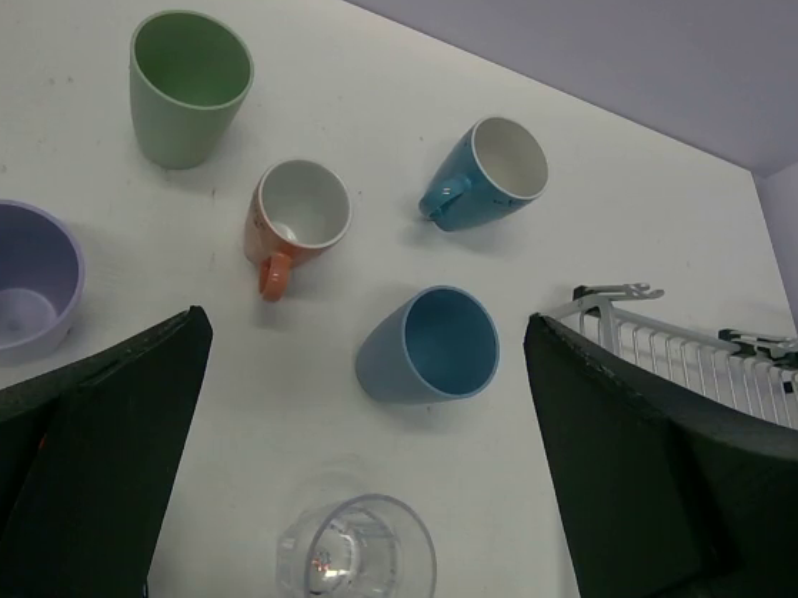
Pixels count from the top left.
To line up with the lavender cup at pixel [4, 277], the gripper must shift left.
In the pointing direction, the distance still to close between the jaws and the lavender cup at pixel [4, 277] is 0.126 m.
